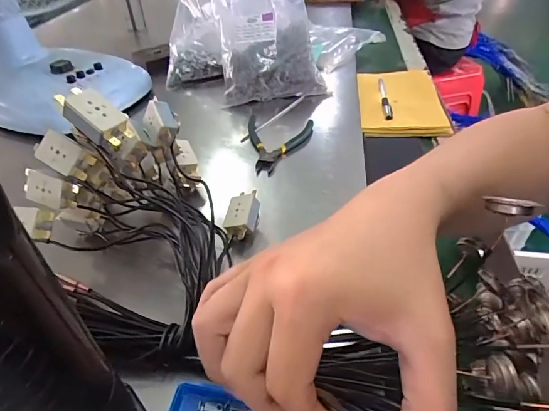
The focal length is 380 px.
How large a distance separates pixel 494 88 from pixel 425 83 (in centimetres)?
215.4

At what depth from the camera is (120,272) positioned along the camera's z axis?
1.382 feet

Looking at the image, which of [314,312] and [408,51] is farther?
[408,51]

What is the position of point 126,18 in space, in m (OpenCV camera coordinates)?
(-0.364, -0.461, 0.931)

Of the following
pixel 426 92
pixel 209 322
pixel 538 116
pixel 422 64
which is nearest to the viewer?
pixel 209 322

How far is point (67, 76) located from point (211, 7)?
0.26 m

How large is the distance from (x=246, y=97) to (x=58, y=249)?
0.36m

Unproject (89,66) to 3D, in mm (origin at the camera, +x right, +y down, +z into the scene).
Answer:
(-295, -222, 603)

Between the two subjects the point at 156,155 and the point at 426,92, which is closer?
the point at 156,155

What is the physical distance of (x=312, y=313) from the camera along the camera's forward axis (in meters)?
0.16

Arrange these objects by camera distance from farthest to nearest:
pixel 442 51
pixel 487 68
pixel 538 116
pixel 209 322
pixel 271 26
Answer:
pixel 487 68
pixel 442 51
pixel 271 26
pixel 538 116
pixel 209 322

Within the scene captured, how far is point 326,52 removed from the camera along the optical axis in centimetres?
73.6

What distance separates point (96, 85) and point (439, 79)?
131.3 cm

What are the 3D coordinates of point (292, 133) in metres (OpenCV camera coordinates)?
(0.032, -0.128, 0.673)

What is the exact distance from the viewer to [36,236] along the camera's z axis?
1.015 feet

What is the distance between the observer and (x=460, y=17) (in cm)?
130.8

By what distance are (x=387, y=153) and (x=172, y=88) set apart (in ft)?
1.28

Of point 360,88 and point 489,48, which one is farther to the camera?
point 489,48

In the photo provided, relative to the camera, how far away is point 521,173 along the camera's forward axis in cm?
29.3

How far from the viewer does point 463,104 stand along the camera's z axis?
1510 mm

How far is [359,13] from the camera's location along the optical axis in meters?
1.28

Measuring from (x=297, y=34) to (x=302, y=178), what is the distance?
249mm

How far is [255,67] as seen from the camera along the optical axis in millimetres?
588
